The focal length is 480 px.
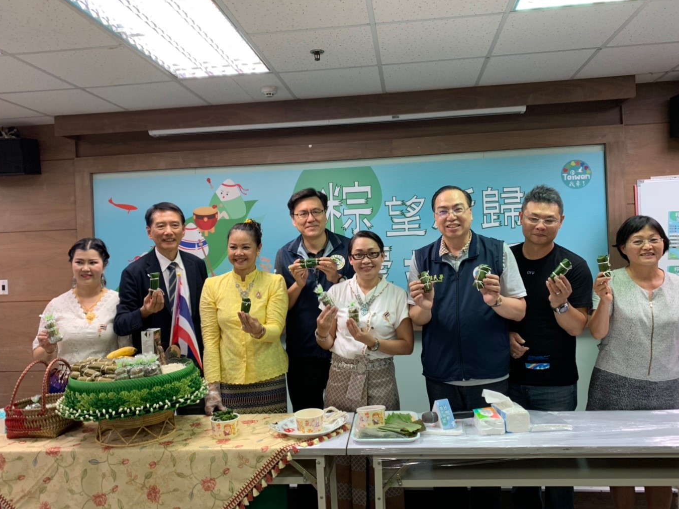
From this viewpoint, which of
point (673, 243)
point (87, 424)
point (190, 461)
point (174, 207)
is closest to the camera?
point (190, 461)

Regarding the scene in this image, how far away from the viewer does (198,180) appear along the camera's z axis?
13.0ft

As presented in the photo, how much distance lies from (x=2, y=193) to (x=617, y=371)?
4798mm

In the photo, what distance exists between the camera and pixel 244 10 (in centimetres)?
226

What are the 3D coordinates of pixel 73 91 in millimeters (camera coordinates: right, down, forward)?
(-1818, -1114, 3309)

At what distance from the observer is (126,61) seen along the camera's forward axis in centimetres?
280

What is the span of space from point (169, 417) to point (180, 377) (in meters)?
0.23

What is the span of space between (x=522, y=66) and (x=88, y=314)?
302cm

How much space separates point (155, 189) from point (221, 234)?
0.68 meters

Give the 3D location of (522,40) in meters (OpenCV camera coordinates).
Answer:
(1.05, -1.22, 2.74)

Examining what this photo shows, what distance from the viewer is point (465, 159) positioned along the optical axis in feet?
12.3

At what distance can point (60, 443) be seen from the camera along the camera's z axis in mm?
2011

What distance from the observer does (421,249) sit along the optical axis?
8.22 feet

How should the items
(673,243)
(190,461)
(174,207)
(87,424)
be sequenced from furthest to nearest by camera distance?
(673,243), (174,207), (87,424), (190,461)

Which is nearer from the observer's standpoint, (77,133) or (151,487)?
(151,487)

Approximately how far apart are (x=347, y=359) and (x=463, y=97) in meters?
2.25

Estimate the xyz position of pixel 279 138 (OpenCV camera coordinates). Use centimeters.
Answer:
(-48, -93, 388)

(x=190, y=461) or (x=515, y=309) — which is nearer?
(x=190, y=461)

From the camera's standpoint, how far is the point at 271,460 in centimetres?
187

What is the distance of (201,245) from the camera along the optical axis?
157 inches

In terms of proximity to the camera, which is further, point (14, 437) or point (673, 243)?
point (673, 243)

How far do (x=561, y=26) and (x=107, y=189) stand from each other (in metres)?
3.52

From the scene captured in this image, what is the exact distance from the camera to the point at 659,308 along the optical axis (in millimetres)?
2357
